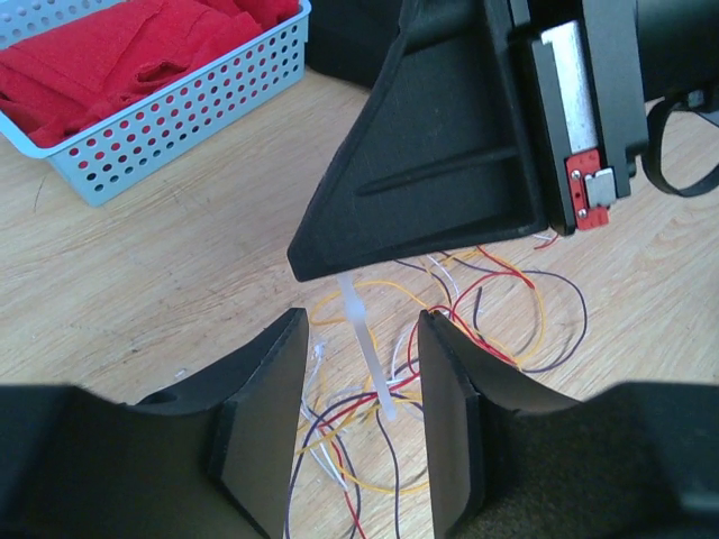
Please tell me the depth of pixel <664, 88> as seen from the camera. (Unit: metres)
0.116 metres.
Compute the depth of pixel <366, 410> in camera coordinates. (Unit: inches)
13.1 inches.
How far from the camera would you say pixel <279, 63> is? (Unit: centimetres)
45.4 centimetres.
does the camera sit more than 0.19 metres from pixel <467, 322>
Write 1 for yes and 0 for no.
1
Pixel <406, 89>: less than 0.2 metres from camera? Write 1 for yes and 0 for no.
1
